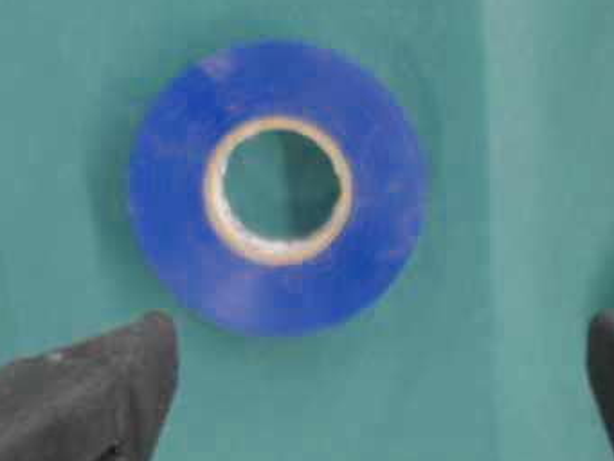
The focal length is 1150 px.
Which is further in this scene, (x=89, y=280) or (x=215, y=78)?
(x=89, y=280)

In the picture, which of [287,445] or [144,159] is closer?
[144,159]

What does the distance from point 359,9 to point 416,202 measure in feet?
0.174

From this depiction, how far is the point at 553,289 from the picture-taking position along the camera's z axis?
310mm

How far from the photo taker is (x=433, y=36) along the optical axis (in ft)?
0.988

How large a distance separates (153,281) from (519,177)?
0.103 meters

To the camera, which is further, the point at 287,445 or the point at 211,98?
the point at 287,445

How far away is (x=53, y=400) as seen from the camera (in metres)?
0.124

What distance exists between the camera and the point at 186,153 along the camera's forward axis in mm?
292

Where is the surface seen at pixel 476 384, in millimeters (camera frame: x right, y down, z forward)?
(47, 43, 315)

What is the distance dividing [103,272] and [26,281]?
0.069ft

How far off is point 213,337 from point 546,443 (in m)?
0.098

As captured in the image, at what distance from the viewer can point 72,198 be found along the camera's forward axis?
311 millimetres

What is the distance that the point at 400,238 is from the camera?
29.2cm

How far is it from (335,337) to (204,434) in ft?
0.151

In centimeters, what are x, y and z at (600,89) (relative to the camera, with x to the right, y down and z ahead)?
(7.8, -3.7, 30.2)

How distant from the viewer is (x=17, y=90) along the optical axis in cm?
30.7

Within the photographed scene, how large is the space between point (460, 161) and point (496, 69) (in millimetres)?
26

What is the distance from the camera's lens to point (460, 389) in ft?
1.034

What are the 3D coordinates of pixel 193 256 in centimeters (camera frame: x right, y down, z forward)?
(-2.9, 0.7, 29.8)

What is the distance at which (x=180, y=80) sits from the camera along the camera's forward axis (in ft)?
0.948
